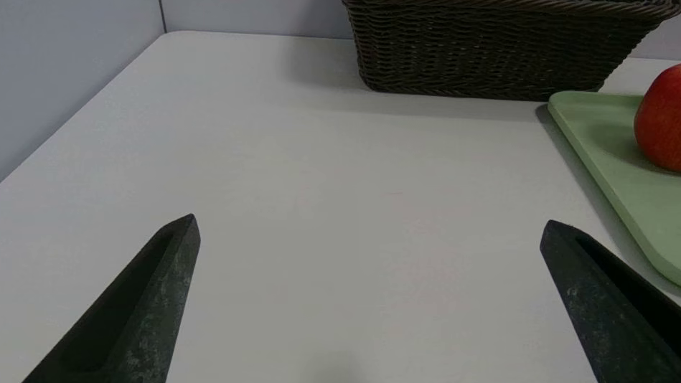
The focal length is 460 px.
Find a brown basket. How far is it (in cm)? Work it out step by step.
Pixel: (504, 41)
Edges: (355, 41), (639, 41)
Size in pixels = 639 - 355 = 284 px
True size: about 24.7 cm
Distance = focal length * true size / size in pixels = 460 * 24.7 / 284 = 40.0 cm
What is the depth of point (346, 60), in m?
0.52
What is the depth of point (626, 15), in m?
0.37
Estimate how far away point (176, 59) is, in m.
0.51
